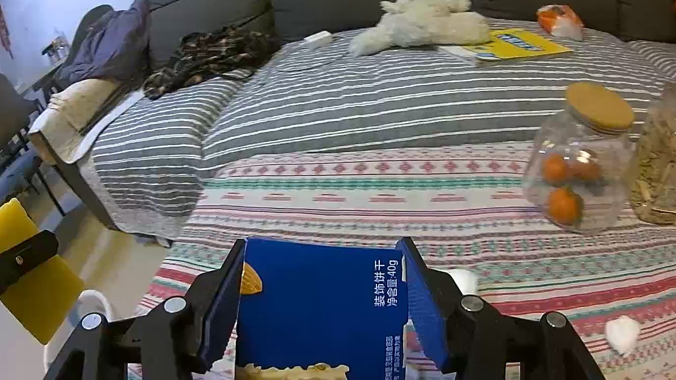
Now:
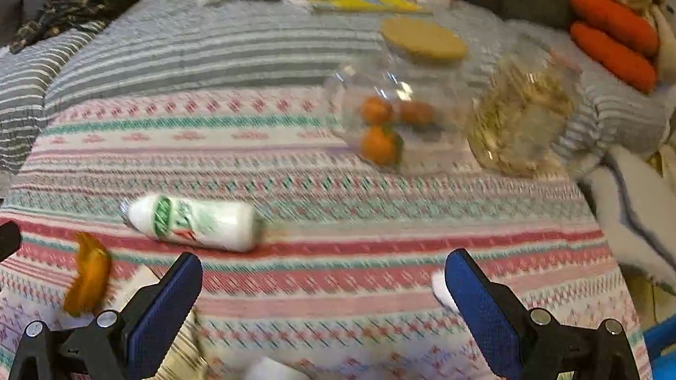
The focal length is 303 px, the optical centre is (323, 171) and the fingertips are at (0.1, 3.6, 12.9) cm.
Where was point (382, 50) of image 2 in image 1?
[566, 115]
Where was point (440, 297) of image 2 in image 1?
[610, 342]
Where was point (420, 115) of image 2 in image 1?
[592, 173]
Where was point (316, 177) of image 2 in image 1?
[515, 239]
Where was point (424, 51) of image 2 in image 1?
[605, 121]
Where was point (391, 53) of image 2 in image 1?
[575, 120]
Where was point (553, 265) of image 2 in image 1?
out of view
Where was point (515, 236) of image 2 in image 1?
[662, 283]
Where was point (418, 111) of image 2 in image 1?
[591, 169]
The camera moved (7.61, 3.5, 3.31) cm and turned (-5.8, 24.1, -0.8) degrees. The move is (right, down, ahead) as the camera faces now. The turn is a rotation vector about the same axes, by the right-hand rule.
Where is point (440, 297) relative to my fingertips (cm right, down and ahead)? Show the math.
In image 1: (610, 342)
Lens distortion: too large to triangulate
Depth ≈ 19.7 cm
Right of the camera ≈ 8.6 cm
Down from the camera ≈ 9.3 cm
From the fingertips = (right, down, depth) - fingertips = (8.6, 9.3, 19.7) - (0.1, 3.6, 12.9) = (8.5, 5.7, 6.8) cm
If I closed now, would that point be between the fingertips? no
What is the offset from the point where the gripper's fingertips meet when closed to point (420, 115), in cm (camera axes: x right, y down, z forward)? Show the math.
In image 1: (592, 173)
Lens distortion: too large to triangulate
Depth ≈ 25.8 cm
Right of the camera ≈ 8.6 cm
Down from the camera ≈ -4.9 cm
From the fingertips = (right, down, depth) - fingertips = (8.6, -4.9, 25.8) - (0.1, 3.6, 12.9) = (8.5, -8.5, 12.9) cm
If I closed now, would that point be between the fingertips? no
